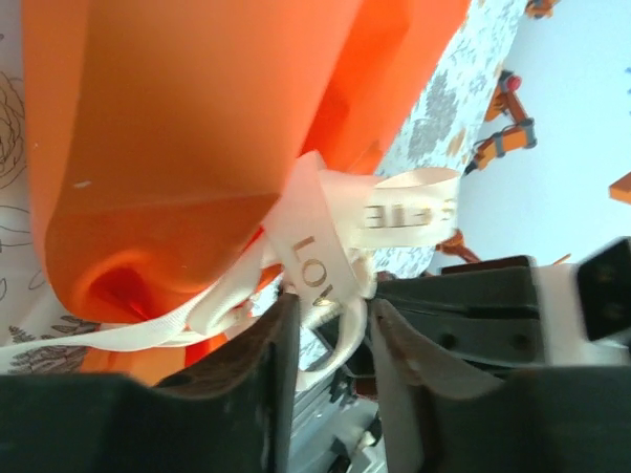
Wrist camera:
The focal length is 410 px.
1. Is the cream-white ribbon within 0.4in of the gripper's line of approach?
nope
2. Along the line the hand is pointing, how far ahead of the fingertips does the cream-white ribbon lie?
0.8in
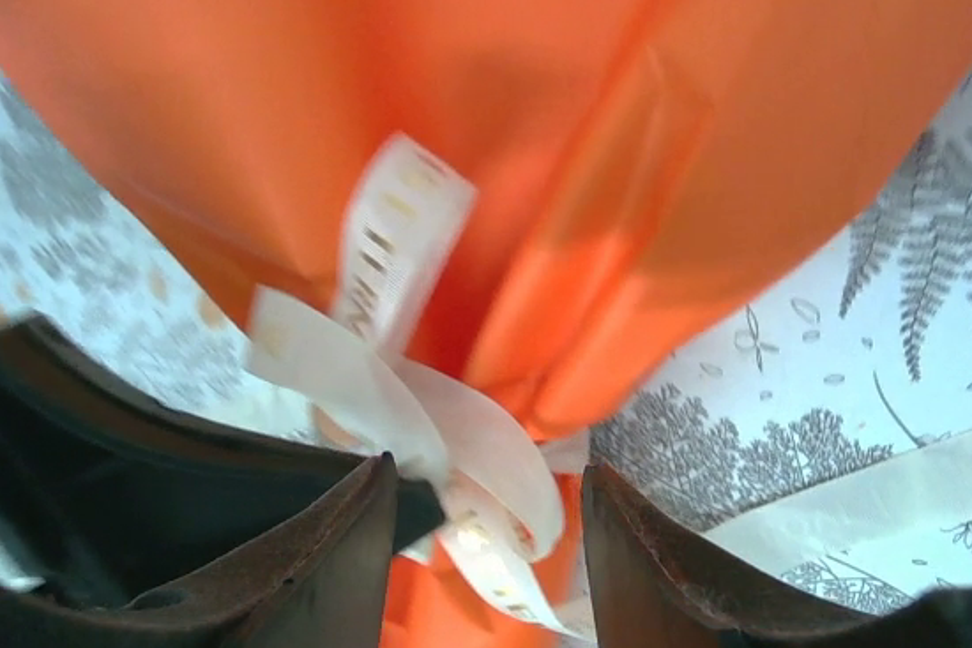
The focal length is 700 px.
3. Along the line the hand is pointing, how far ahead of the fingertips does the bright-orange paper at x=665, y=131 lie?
2.7in
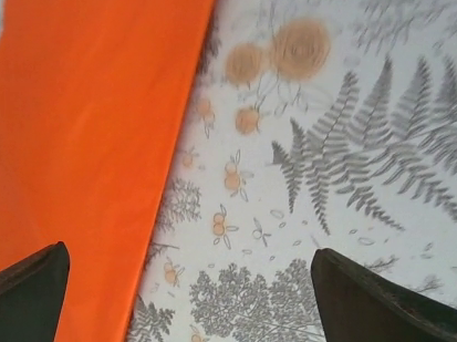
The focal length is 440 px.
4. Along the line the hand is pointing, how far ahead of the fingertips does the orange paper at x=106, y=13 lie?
11.2in
